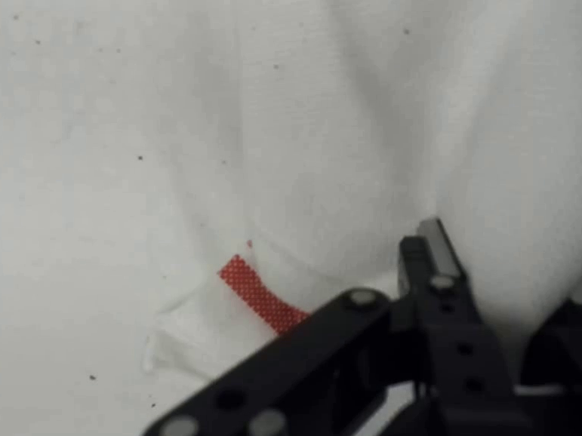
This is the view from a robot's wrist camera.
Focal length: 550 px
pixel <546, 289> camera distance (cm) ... 12.0
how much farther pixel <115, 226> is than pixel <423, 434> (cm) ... 13.5
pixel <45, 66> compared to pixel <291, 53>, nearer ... pixel <291, 53>
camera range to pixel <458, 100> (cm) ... 15.1
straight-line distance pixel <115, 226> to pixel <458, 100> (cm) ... 13.9
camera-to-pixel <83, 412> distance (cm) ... 25.3
